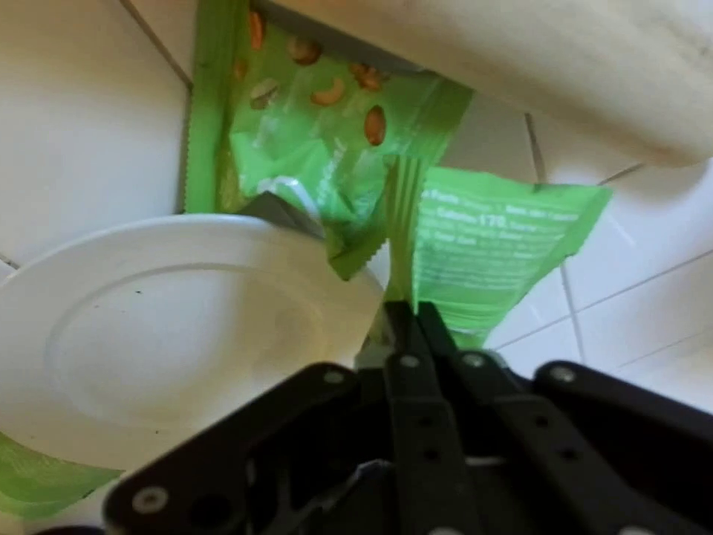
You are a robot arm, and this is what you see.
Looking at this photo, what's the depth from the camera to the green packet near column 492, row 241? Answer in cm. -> The green packet near column 492, row 241 sits about 16 cm away.
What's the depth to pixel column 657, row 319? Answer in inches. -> 17 in or so.
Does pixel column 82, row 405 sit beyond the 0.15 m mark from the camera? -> Yes.
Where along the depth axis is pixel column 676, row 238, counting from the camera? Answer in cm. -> Pixel column 676, row 238 sits about 35 cm away.
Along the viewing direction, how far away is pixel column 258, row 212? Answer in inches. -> It's roughly 9 in from the lens.
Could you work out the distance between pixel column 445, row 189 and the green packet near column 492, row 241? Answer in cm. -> That's roughly 2 cm.
